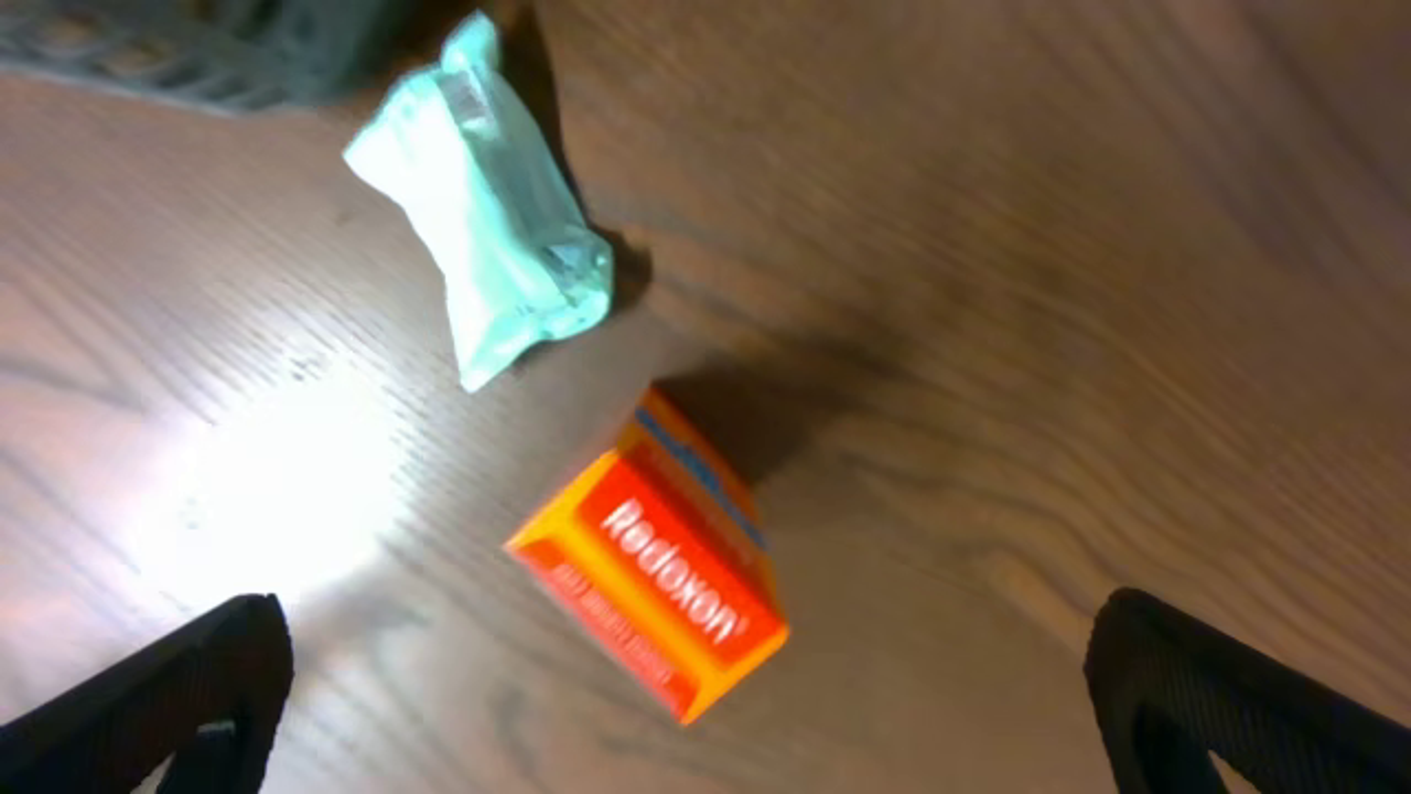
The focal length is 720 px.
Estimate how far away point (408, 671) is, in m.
0.339
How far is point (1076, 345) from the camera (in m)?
0.318
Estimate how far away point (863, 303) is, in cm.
31.6
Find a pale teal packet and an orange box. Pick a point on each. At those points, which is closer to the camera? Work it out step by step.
Pale teal packet: at (448, 151), depth ≈ 27.2 cm
Orange box: at (640, 548), depth ≈ 18.0 cm
Comparison: 18.0 < 27.2
Answer: orange box
